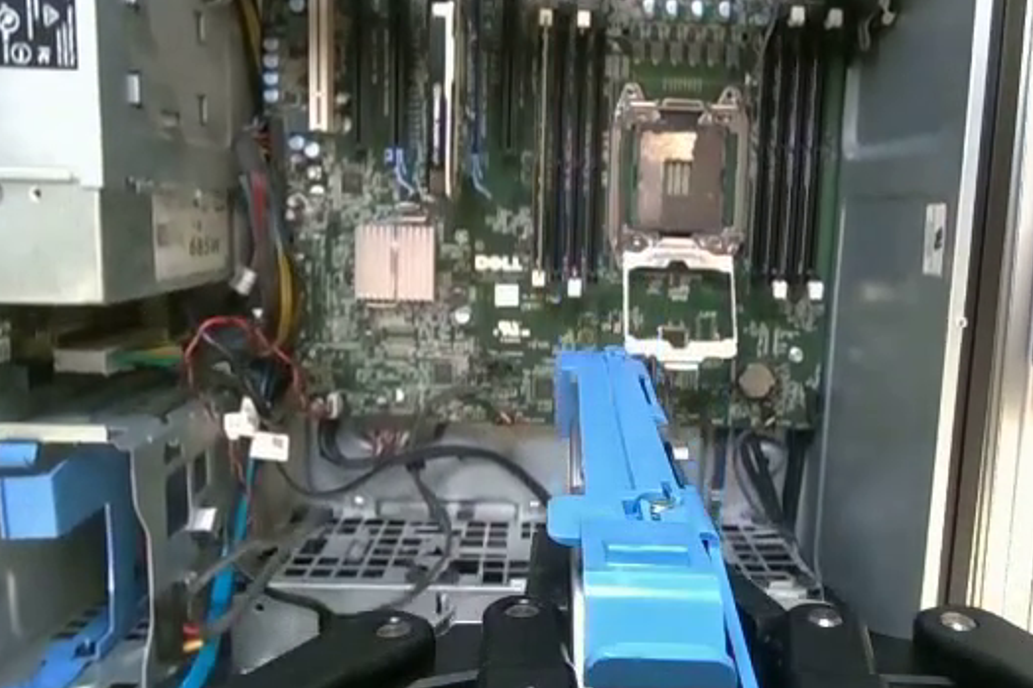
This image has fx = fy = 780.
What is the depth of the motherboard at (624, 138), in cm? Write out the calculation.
Physical size ≈ 31.6 cm
Edge pixels: (275, 132), (836, 142)
Size in the image = sqrt((836 - 275)^2 + (142 - 132)^2) = 561 px
Depth = focal length * physical size / size in the image = 780 * 31.6 / 561 = 43.9 cm
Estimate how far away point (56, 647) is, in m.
0.361
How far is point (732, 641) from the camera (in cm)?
11.3
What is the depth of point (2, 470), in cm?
31.3
